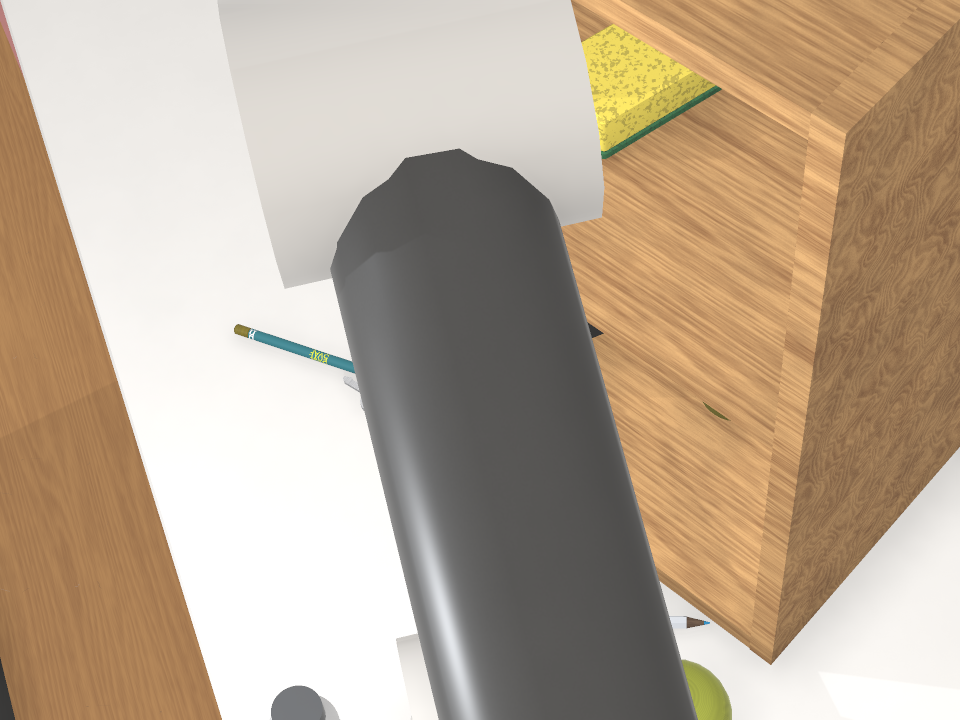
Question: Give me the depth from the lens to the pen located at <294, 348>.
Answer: 130.3 centimeters

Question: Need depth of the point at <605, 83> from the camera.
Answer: 103.1 centimeters

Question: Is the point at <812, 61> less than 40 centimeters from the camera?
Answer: no

